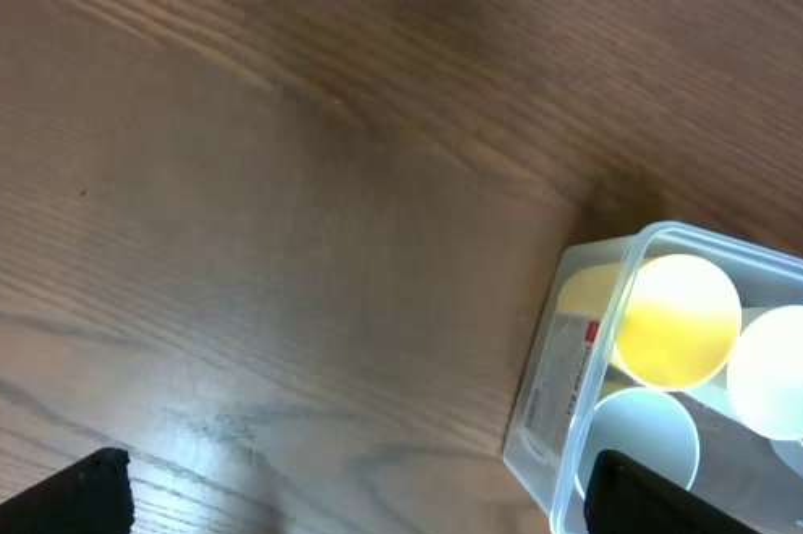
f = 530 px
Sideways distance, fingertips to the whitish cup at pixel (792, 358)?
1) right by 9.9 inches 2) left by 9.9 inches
1) right by 9.9 inches
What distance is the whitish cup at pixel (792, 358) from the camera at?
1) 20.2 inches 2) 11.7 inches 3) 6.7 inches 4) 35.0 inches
2) 11.7 inches
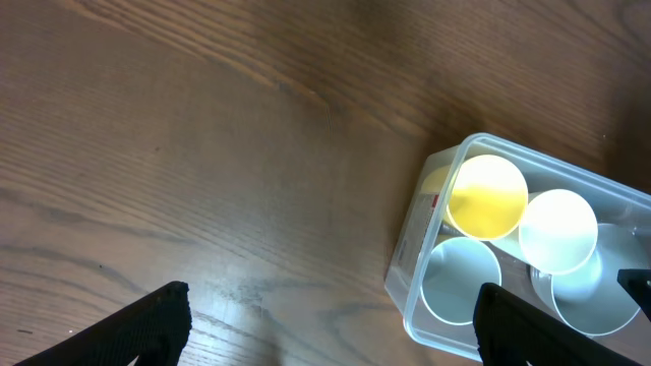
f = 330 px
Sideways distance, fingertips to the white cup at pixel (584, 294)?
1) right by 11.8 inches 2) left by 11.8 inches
1) right by 11.8 inches
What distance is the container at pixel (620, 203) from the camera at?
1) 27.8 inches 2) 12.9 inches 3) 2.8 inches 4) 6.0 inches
2) 12.9 inches
